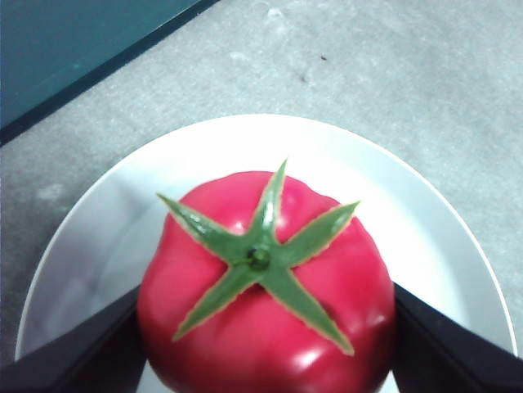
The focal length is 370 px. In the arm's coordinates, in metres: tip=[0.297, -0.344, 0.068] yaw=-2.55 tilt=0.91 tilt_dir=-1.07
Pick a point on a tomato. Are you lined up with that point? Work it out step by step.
Tomato: at (265, 314)
Spot straight below the gripper: (270, 286)
Error right in the picture ≈ -0.004 m
Error up in the picture ≈ -0.015 m
Picture right, in the arm's axes = (cos(yaw), sin(yaw)) = (cos(-2.55), sin(-2.55)) = (-0.830, -0.558)
Picture up, in the arm's axes = (-sin(yaw), cos(yaw)) = (0.558, -0.830)
Move = error right * picture right + error up * picture up = -0.004 * (-0.830, -0.558) + (-0.015) * (0.558, -0.830) = (-0.005, 0.015) m
Target = tip + move = (0.297, -0.344) + (-0.005, 0.015) = (0.292, -0.329) m
Length of the move = sqrt((-0.005)^2 + 0.015^2) = 0.016 m
Lined up (within 0.02 m)? 0.016 < 0.02, so yes
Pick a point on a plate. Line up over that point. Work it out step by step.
Plate: at (425, 222)
Spot straight below the gripper: (270, 286)
Error right in the picture ≈ 0.079 m
Error up in the picture ≈ 0.044 m
Picture right, in the arm's axes = (cos(yaw), sin(yaw)) = (cos(-2.55), sin(-2.55)) = (-0.830, -0.558)
Picture up, in the arm's axes = (-sin(yaw), cos(yaw)) = (0.558, -0.830)
Move = error right * picture right + error up * picture up = 0.079 * (-0.830, -0.558) + 0.044 * (0.558, -0.830) = (-0.041, -0.081) m
Target = tip + move = (0.297, -0.344) + (-0.041, -0.081) = (0.256, -0.425) m
Length of the move = sqrt((-0.041)^2 + (-0.081)^2) = 0.091 m
Lined up before the move (within 0.02 m)? 0.091 >= 0.02, so no
